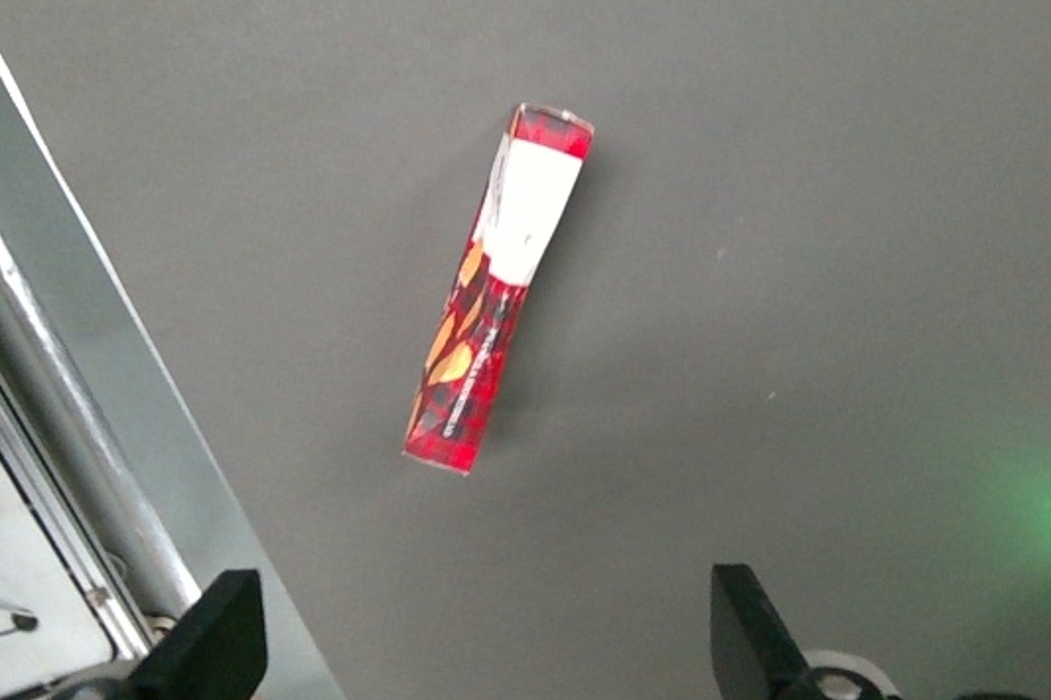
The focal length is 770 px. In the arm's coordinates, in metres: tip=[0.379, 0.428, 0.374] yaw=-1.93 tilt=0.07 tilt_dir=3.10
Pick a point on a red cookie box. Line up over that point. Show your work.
Red cookie box: at (497, 286)
Going straight down, the gripper lands at: (503, 319)
Error right in the picture ~ -0.002 m
Error up in the picture ~ 0.017 m
Picture right, in the arm's axes = (cos(yaw), sin(yaw)) = (cos(-1.93), sin(-1.93)) = (-0.352, -0.936)
Picture up, in the arm's axes = (-sin(yaw), cos(yaw)) = (0.936, -0.352)
Move = error right * picture right + error up * picture up = -0.002 * (-0.352, -0.936) + 0.017 * (0.936, -0.352) = (0.017, -0.004) m
Goal = tip + move = (0.379, 0.428) + (0.017, -0.004) = (0.396, 0.424) m
Length of the move = sqrt(0.017**2 + (-0.004)**2) = 0.017 m
Lined up before moving (within 0.02 m)? 0.017 < 0.02, so yes
